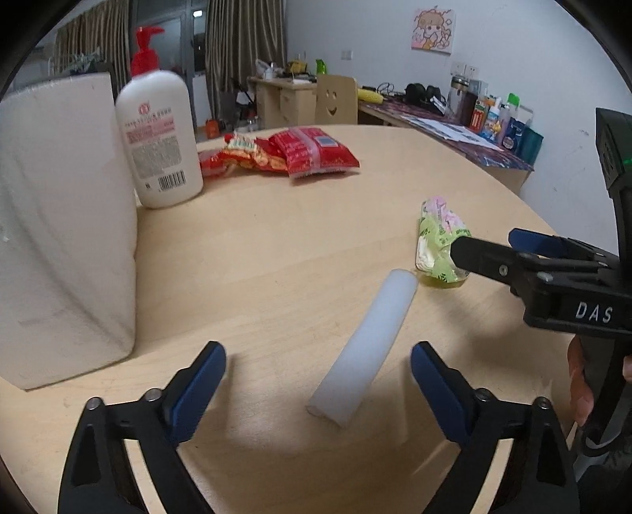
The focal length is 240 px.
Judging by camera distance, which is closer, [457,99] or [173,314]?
[173,314]

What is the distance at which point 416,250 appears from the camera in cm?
19.3

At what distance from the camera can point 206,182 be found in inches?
9.83

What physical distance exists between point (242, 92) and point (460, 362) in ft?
9.99

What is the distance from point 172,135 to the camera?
16.6 cm

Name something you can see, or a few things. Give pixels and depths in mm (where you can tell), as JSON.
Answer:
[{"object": "chair", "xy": [336, 99], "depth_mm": 765}, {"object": "red pump", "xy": [145, 62]}, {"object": "white foam stick", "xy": [365, 349], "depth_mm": 121}, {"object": "round wooden table", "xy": [300, 245], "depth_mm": 187}, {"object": "white foam block", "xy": [59, 221]}]

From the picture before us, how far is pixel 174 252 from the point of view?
0.573 feet

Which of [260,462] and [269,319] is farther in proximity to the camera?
[269,319]

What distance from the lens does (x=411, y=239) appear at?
7.97 inches

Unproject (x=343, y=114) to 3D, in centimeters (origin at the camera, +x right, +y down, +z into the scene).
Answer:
(9.7, -60.5, 77.2)

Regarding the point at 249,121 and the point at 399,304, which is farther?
the point at 249,121

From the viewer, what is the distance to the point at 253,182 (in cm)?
25.0

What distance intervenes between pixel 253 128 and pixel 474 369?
8.977 ft

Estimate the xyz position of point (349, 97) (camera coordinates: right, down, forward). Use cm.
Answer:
(11.3, -63.1, 69.0)

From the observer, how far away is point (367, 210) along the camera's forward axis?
225 mm

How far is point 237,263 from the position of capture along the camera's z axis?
17.1 centimetres

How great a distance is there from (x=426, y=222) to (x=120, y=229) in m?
0.25

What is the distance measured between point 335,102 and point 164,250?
3.015ft
